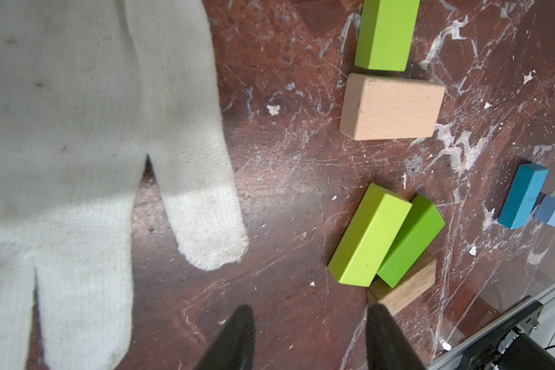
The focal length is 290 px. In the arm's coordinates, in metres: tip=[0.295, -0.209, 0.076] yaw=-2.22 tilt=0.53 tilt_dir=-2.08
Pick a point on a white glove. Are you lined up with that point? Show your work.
White glove: pixel (32, 76)
Spot straight below the gripper: (246, 217)
Gap right in the picture ≈ -0.061 m
Gap up in the picture ≈ 0.070 m
Picture right, in the arm's axes = (cos(yaw), sin(yaw)) = (cos(-2.22), sin(-2.22)) = (-0.605, -0.797)
Picture up, in the arm's axes = (-sin(yaw), cos(yaw)) = (0.797, -0.605)
Move = gap right · picture right + gap up · picture up = -0.061 · (-0.605, -0.797) + 0.070 · (0.797, -0.605) = (0.093, 0.006) m
Goal = tip + move = (0.295, -0.209) + (0.093, 0.006) = (0.388, -0.203) m
Length of the move = √(0.093² + 0.006²) = 0.093 m
Lined up (within 0.02 m)? 0.093 ≥ 0.02, so no
